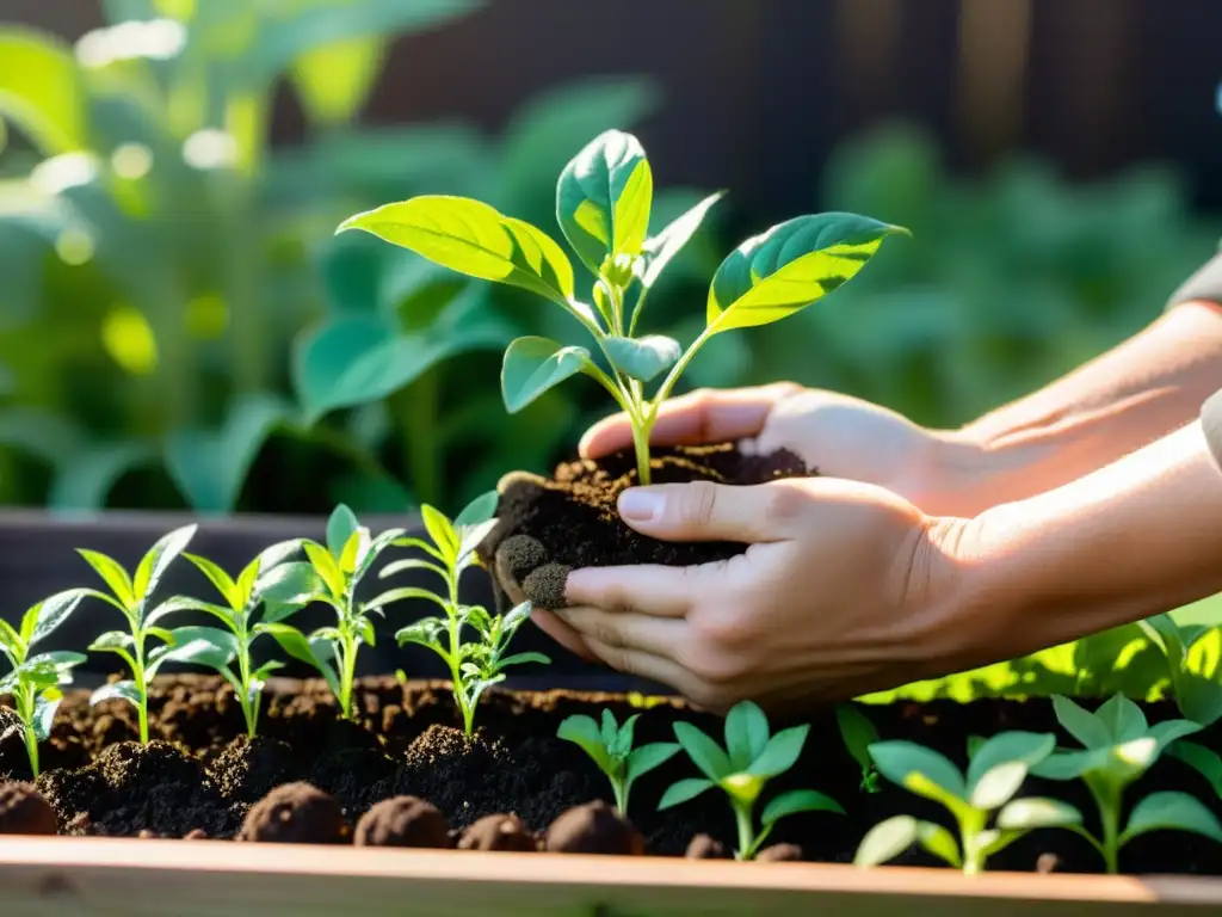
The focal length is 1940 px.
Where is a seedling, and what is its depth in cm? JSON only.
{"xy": [622, 272], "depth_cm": 78.4}
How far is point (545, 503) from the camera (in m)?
0.828
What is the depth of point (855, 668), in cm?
78.6
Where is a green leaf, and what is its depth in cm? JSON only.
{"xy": [473, 242], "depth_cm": 75.1}
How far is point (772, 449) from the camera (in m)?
0.899
